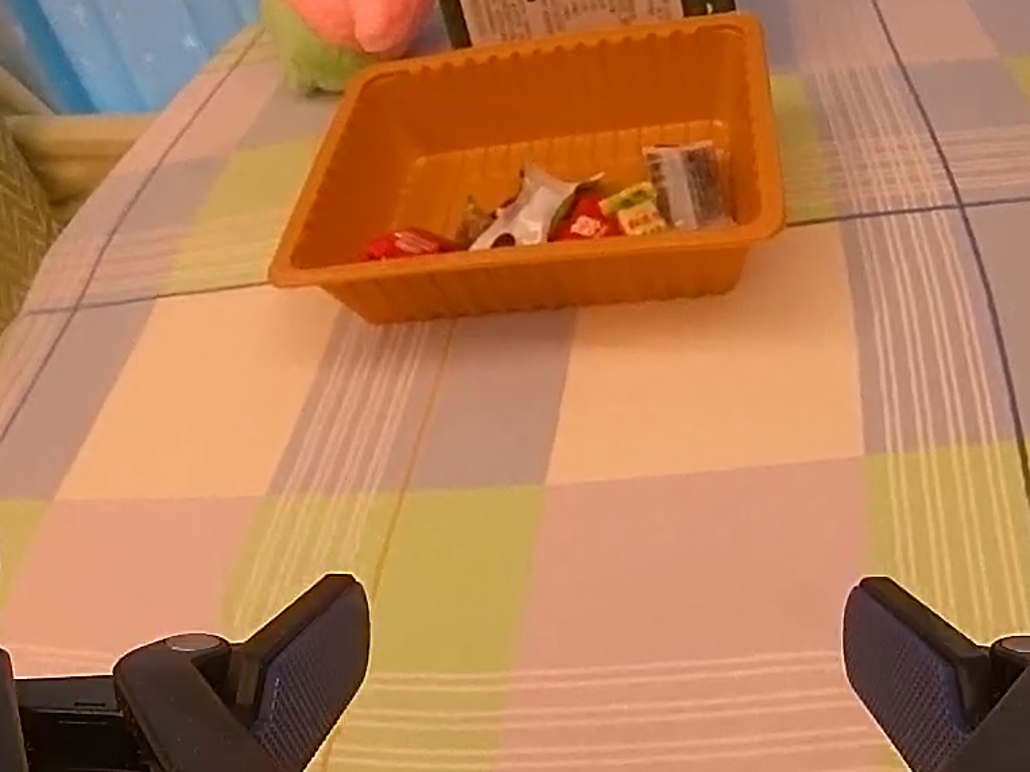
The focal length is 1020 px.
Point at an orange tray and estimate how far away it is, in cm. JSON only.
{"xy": [433, 135], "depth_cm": 68.0}
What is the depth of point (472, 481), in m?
0.483
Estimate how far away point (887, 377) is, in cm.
48.0
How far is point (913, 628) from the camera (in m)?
0.106
